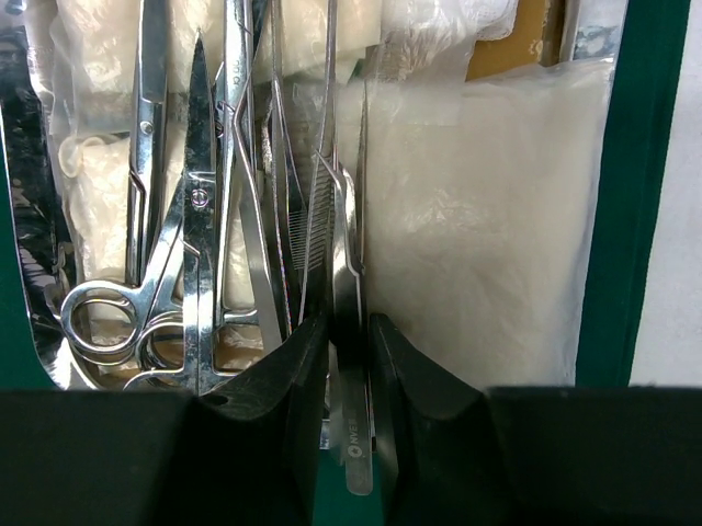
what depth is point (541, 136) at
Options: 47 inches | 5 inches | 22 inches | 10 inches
5 inches

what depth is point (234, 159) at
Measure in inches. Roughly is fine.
5 inches

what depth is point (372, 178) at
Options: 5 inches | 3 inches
5 inches

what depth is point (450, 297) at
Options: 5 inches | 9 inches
5 inches

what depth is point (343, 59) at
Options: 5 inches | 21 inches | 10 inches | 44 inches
5 inches

